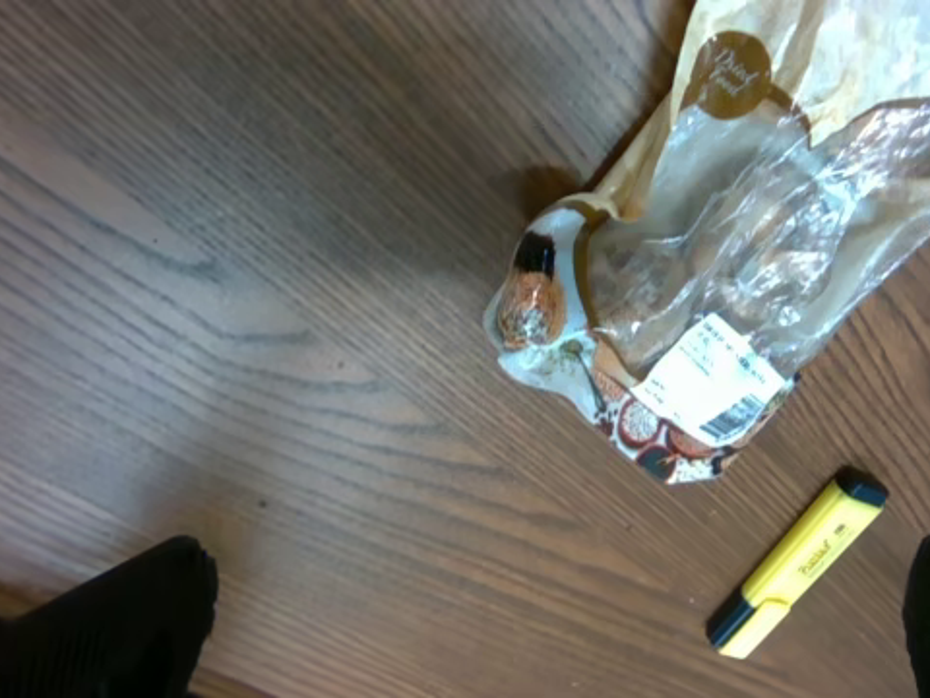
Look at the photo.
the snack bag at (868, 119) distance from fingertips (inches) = 6.3
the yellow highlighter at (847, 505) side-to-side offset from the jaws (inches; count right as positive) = +5.2
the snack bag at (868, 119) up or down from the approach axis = up
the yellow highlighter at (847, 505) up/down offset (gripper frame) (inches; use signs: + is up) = -4.3
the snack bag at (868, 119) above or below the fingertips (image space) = above
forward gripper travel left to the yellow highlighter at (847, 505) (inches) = 5.8
